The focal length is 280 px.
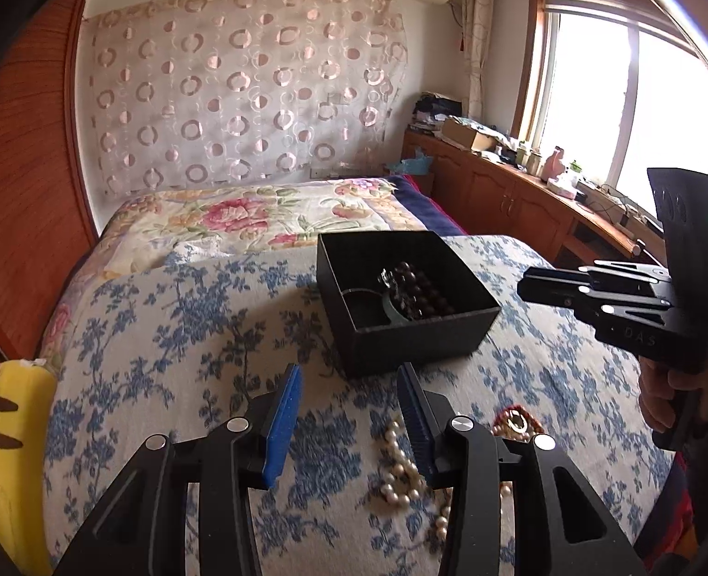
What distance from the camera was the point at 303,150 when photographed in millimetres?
1871

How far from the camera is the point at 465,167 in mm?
1578

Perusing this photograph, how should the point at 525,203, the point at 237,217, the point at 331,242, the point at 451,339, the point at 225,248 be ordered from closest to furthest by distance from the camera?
the point at 451,339, the point at 331,242, the point at 225,248, the point at 237,217, the point at 525,203

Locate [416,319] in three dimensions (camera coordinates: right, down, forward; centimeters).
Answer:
(5.4, 2.7, 24.1)

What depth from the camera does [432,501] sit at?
14.0 cm

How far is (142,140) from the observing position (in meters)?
1.313

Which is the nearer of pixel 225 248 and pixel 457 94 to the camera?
pixel 225 248

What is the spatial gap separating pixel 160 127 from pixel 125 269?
136.7cm

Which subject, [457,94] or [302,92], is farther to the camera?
[457,94]

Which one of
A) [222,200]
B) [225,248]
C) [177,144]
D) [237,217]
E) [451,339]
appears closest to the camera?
[451,339]

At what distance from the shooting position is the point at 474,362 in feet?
0.775

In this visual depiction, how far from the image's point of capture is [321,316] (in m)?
0.262

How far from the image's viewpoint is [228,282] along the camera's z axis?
0.283m

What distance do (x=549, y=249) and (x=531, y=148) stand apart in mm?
827

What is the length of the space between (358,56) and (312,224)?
1.499 m

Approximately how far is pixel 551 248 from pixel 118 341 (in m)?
1.548

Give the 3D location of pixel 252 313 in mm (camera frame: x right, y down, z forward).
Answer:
(-95, 24, 253)

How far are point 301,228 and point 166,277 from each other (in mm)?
738

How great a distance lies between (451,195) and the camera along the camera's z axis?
68.88 inches

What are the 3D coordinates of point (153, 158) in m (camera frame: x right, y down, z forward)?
(-1.364, -0.903, 1.433)

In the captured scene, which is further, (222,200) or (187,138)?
(187,138)

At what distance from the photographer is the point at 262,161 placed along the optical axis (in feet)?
5.946

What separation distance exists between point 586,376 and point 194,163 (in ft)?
7.072
